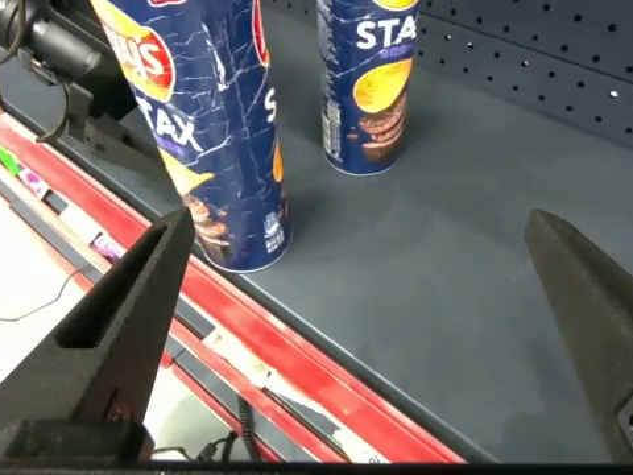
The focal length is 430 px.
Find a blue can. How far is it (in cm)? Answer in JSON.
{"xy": [189, 46], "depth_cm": 16.0}
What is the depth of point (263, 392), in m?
0.66
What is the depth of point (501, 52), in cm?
37.4
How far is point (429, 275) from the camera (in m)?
0.29
